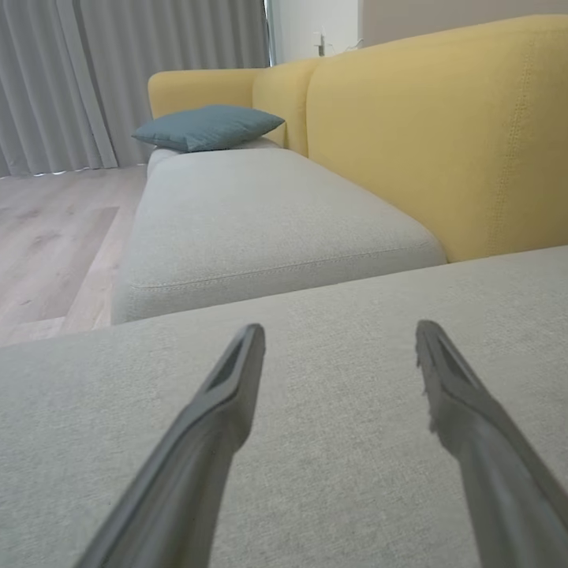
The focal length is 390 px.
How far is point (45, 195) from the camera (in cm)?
241.2
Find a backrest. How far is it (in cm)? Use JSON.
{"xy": [476, 119], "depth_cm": 62.0}
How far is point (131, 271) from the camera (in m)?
0.583
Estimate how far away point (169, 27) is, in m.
2.946
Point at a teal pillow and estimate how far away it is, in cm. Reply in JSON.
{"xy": [213, 127], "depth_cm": 151.6}
